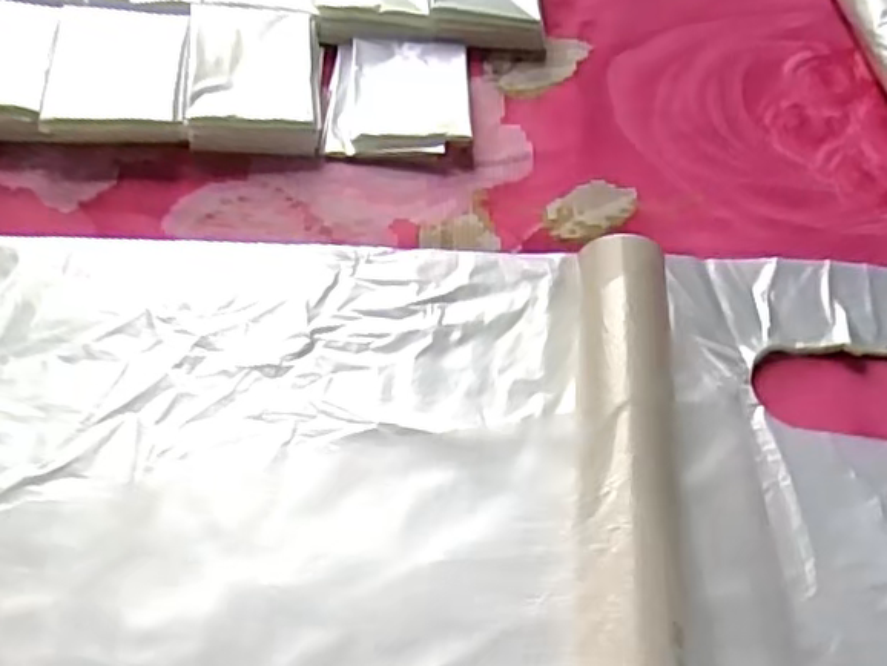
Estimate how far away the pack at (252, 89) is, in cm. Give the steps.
Opposite edges: (252, 7), (252, 153)
Real span ≈ 7.6 cm
Span in the image = 153 - 7 = 146 px
Focal length ≈ 910 px
Distance = focal length · real span / span in the image = 910 · 7.6 / 146 = 47.4 cm
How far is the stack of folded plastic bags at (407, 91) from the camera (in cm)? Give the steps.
Opposite edges: (328, 98), (469, 98)
Real span ≈ 7.6 cm
Span in the image = 469 - 328 = 141 px
Distance = focal length · real span / span in the image = 910 · 7.6 / 141 = 49.0 cm
